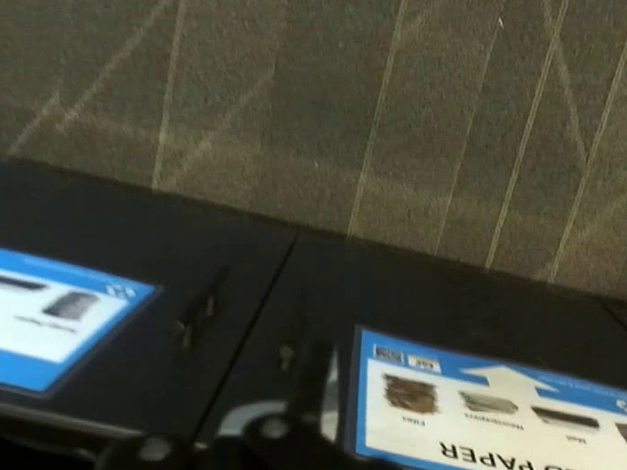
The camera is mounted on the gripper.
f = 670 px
What depth does the camera see the MIXED PAPER sign at x=524, y=430 at?
A: 951mm
B: 497mm
B: 497mm
Report the depth value at the carpet at x=316, y=75.
A: 4220mm
B: 1016mm
C: 2070mm
B: 1016mm
Which has the larger distance to the camera, pixel x=210, y=461 or pixel x=531, y=8?
A: pixel x=210, y=461
B: pixel x=531, y=8
B: pixel x=531, y=8
the camera and pixel x=88, y=115 more than 500mm apart?
A: Yes
B: No
A: Yes
Does pixel x=503, y=448 lie farther from the camera than pixel x=404, y=210?
A: No
B: Yes
A: No
